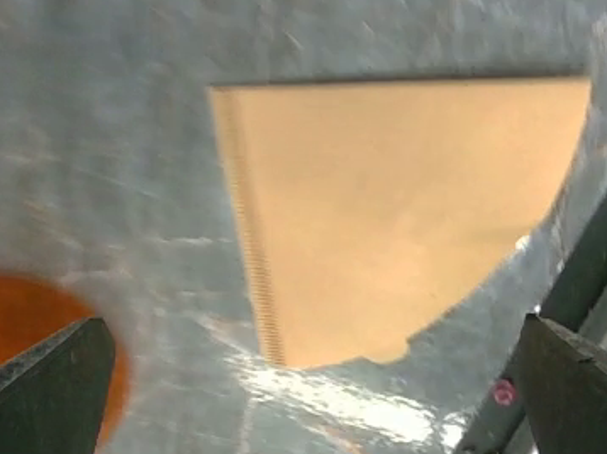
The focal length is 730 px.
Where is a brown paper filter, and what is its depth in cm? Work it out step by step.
Position in the image: (392, 177)
Endpoints: (238, 228), (543, 218)
Apparent size = sqrt((543 - 238)^2 + (228 - 218)^2) = 305 px
Physical size: about 10.6 cm
Distance = focal length * physical size / apparent size = 730 * 10.6 / 305 = 25.4 cm
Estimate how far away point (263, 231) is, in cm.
26.3
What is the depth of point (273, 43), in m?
0.230
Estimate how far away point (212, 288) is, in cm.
27.8
